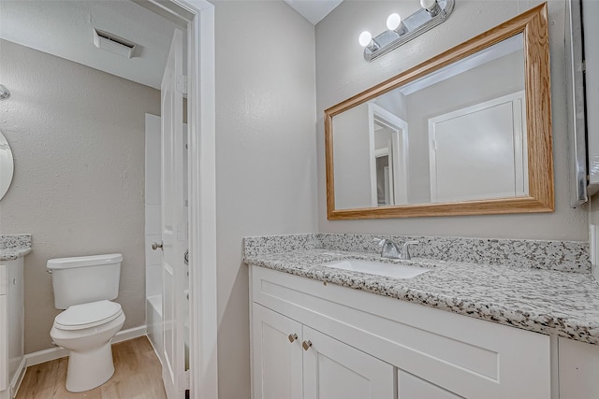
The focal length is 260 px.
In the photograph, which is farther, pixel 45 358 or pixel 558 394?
pixel 45 358

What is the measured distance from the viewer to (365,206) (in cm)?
149

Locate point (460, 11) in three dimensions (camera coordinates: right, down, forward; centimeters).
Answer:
(69, -80, 112)

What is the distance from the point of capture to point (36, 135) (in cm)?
200

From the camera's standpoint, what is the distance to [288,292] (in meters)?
1.08

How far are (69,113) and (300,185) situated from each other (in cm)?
204

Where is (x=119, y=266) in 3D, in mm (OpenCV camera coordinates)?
(-1500, 561, 2191)

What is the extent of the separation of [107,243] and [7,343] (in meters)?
0.86

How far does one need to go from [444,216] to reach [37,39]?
2.91 meters

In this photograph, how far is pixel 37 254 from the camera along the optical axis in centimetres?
196

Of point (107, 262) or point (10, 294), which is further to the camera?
point (107, 262)

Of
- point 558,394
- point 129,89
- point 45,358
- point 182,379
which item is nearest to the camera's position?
point 558,394

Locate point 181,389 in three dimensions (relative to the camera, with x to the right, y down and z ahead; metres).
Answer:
(-0.55, 0.88, 1.22)

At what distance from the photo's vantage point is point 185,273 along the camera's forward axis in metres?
1.29

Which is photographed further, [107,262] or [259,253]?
[107,262]

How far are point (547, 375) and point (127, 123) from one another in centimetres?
299

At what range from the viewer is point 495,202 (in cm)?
101

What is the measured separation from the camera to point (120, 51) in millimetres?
2021

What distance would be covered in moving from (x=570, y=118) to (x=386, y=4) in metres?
1.05

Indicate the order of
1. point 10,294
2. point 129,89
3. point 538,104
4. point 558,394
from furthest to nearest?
point 129,89 → point 10,294 → point 538,104 → point 558,394

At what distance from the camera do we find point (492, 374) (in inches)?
22.2

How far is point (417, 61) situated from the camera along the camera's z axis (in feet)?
4.13

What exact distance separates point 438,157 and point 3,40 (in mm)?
3019
